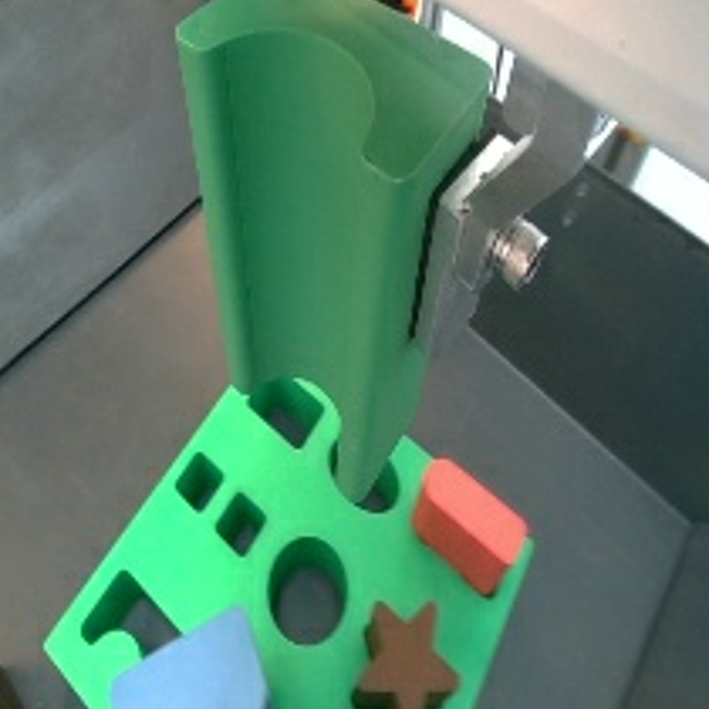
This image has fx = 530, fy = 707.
In the comparison between the point at 464,481 and the point at 82,491, the closer to the camera is the point at 464,481.
The segment joining the point at 72,541 and the point at 589,356 has a length of 16.7 inches.
From the viewpoint of this photo, the point at 72,541 is 15.6 inches away.
